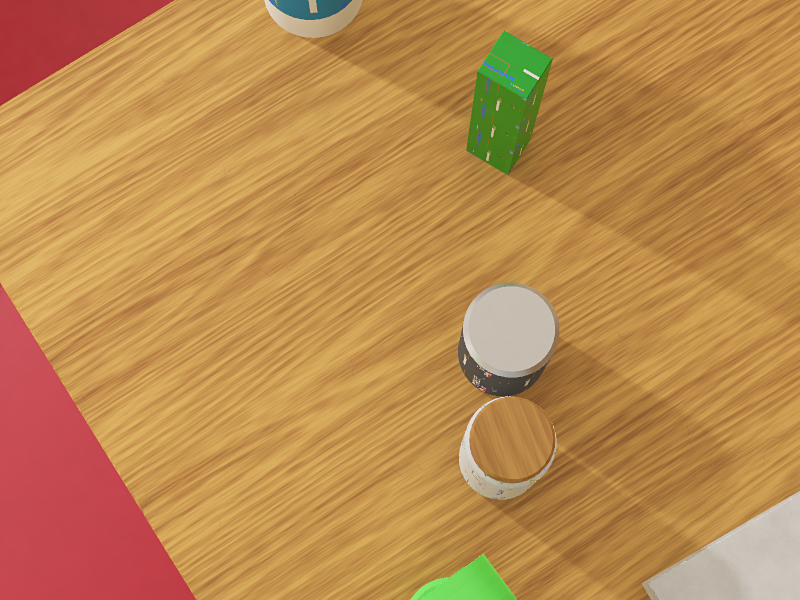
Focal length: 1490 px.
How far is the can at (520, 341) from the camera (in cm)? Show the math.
Actual size ≈ 7.1 cm
Edge pixels: (462, 329), (554, 349)
Apparent size = sqrt((554 - 462)^2 + (349 - 329)^2) = 94 px
Depth = focal length * actual size / apparent size = 1490 * 7.1 / 94 = 112.5 cm
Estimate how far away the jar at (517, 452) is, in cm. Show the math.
Actual size ≈ 6.5 cm
Edge pixels: (467, 428), (548, 468)
Apparent size = sqrt((548 - 467)^2 + (468 - 428)^2) = 90 px
Depth = focal length * actual size / apparent size = 1490 * 6.5 / 90 = 107.6 cm
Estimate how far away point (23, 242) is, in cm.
126.0
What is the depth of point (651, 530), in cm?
121.1
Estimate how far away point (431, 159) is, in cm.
127.5
